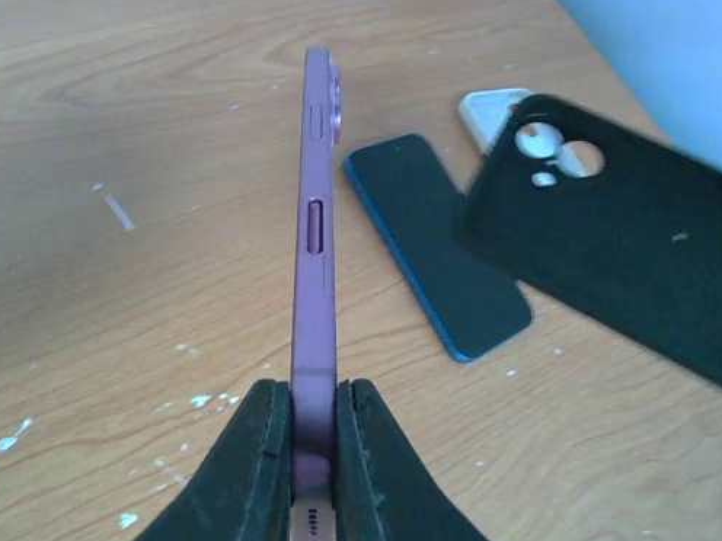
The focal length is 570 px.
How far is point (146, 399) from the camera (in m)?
0.26
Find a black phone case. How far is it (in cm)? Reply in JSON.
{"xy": [647, 245], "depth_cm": 21.2}
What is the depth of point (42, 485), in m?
0.23
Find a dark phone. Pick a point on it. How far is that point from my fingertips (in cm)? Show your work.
Where the fingertips would meet: pixel (311, 415), depth ≈ 9.5 cm
Dark phone: pixel (475, 306), depth ≈ 34.4 cm
Ahead = object depth − fingertip depth = 34.4 − 9.5 = 24.9 cm
Right of the fingertips ≈ 10.2 cm
Down from the fingertips ≈ 2.5 cm
Distance = √(ahead² + right² + down²) = √(24.9² + 10.2² + 2.5²) = 27.0 cm
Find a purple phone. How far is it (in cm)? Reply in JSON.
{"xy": [313, 386], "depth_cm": 8.7}
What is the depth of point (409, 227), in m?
0.35
